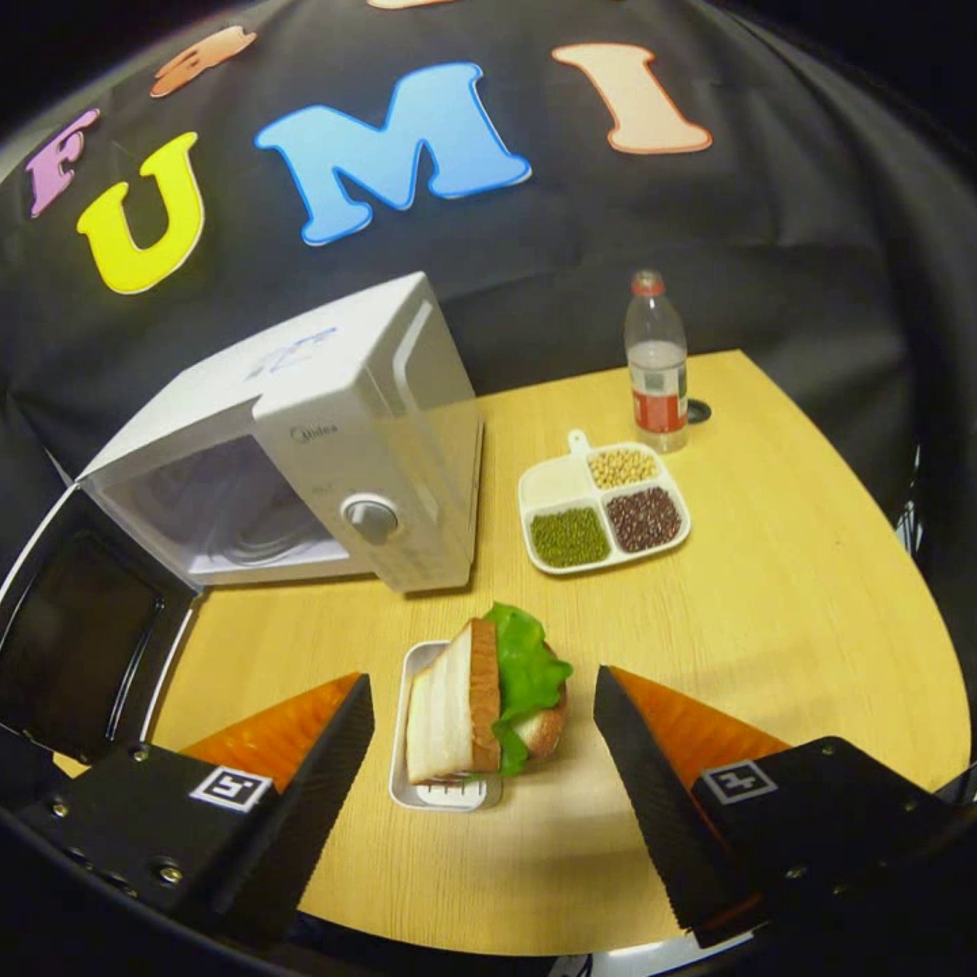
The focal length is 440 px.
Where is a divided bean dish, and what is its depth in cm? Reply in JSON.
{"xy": [603, 510], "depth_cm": 39.0}
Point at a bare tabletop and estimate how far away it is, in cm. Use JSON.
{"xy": [801, 623], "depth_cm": 25.5}
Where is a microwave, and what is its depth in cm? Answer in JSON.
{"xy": [299, 447], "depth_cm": 26.4}
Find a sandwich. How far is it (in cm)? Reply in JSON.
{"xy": [487, 692], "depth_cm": 20.7}
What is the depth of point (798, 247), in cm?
40.1
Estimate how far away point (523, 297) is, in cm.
54.9
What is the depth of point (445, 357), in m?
0.45
